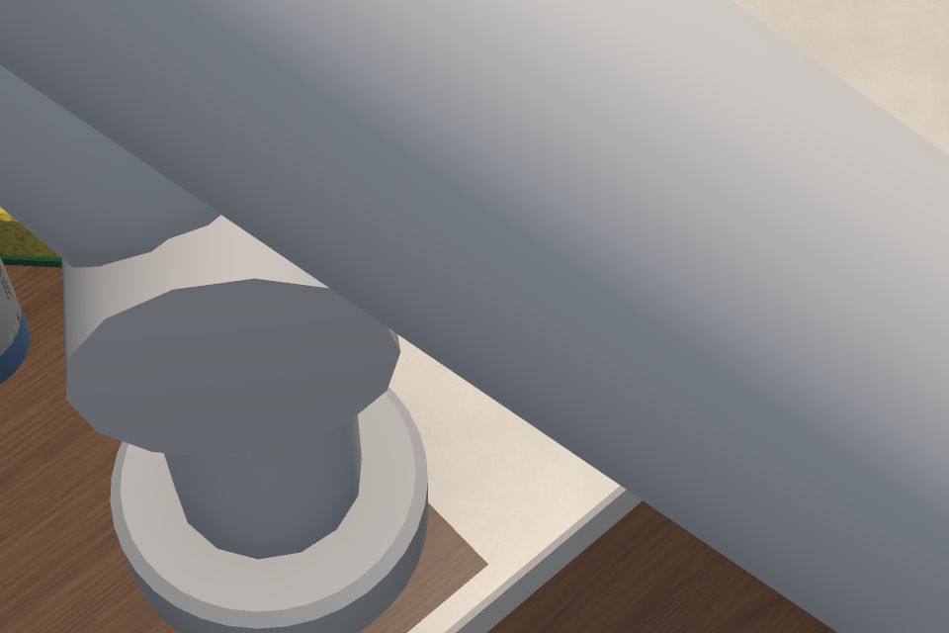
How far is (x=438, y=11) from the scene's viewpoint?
171 millimetres

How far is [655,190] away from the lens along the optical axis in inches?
6.84

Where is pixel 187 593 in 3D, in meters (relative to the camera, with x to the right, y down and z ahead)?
(-0.090, 0.087, 0.473)

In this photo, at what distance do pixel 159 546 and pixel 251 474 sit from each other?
0.068 metres

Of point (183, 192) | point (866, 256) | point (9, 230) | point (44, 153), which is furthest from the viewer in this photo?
point (9, 230)

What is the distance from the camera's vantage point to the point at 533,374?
186 mm

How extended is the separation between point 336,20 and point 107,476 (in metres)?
0.392

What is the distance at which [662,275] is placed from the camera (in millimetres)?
175

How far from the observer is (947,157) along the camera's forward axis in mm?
194

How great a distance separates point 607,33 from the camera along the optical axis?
6.91 inches

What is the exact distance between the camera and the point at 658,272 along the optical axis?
17.5cm

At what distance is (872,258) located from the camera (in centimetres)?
17.7

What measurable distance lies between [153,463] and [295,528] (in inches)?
2.43

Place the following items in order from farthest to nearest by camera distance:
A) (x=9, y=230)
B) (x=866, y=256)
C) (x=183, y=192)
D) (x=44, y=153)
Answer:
(x=9, y=230), (x=183, y=192), (x=44, y=153), (x=866, y=256)

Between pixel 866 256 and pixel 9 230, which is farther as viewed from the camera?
pixel 9 230

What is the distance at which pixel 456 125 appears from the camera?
0.172m

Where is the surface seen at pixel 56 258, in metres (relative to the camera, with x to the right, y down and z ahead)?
(-0.160, -0.022, 0.577)

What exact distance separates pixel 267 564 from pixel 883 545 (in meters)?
0.322

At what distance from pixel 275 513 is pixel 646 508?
0.784 meters

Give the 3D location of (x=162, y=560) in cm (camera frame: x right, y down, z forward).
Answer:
(-9.9, 7.7, 47.9)

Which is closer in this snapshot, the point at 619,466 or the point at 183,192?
the point at 619,466

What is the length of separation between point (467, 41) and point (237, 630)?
33.8 centimetres
